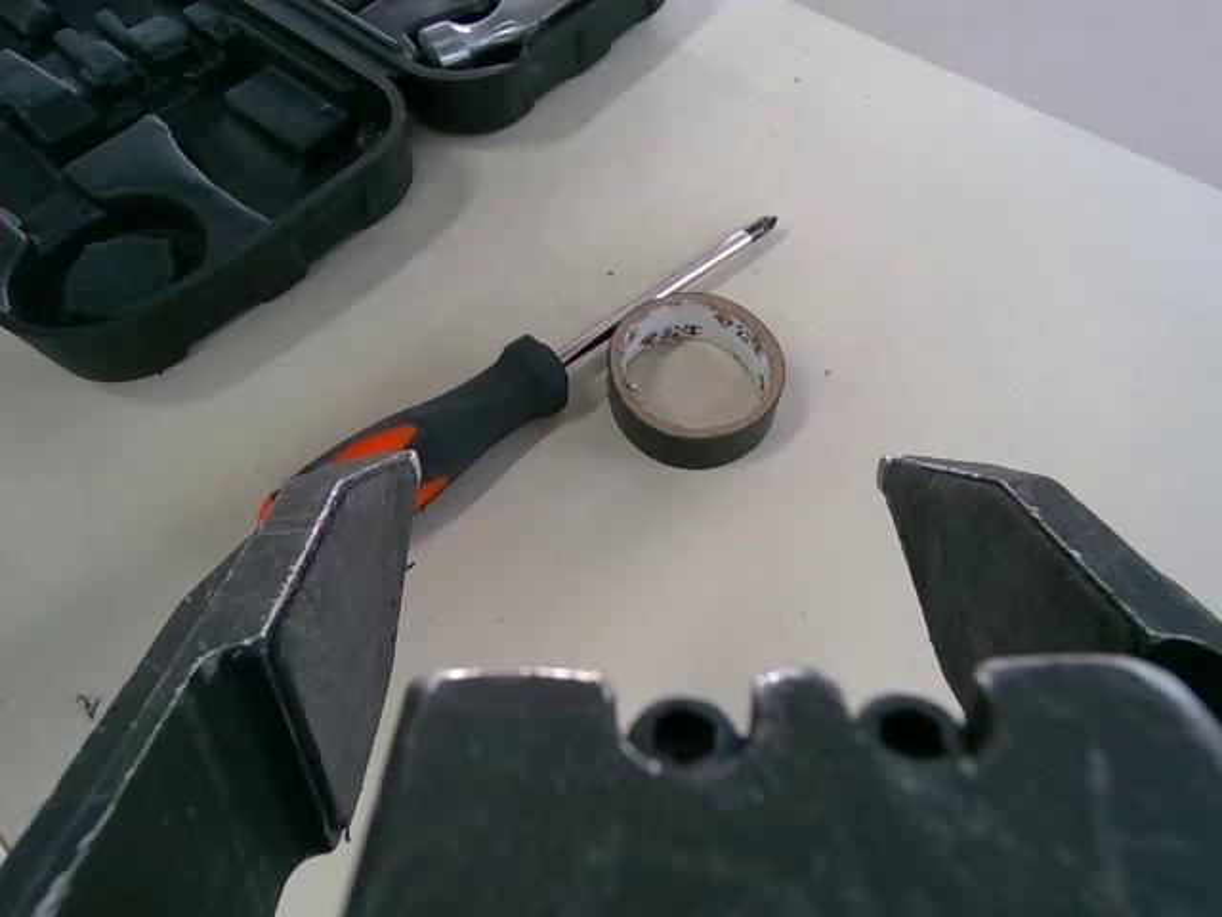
How much jaw opening does the round dark tape measure require, in cm? Digits only.

4.9

Find the depth of the round dark tape measure. Give it in cm. Digits only.

23.3

